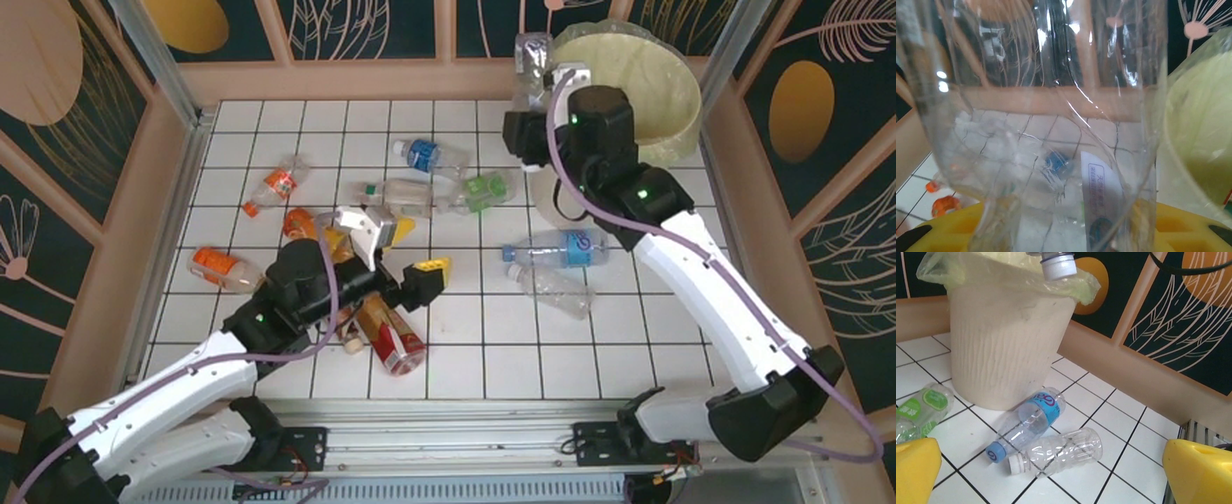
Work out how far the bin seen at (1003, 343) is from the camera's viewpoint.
approx. 15.4 in
